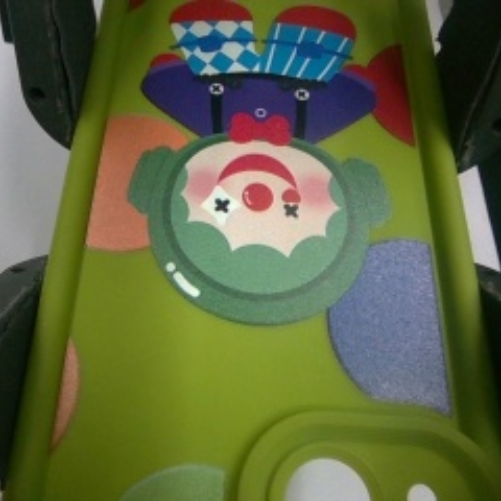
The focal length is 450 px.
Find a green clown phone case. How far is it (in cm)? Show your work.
Location: (257, 370)
Endpoints: (53, 250), (468, 250)
Size in pixels = 468 − 53 = 415 px
True size ≈ 6.8 cm
Depth = focal length × true size / size in pixels = 450 × 6.8 / 415 = 7.4 cm
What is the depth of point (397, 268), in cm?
7.5
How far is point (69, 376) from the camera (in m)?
0.07
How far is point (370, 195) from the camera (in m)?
0.08
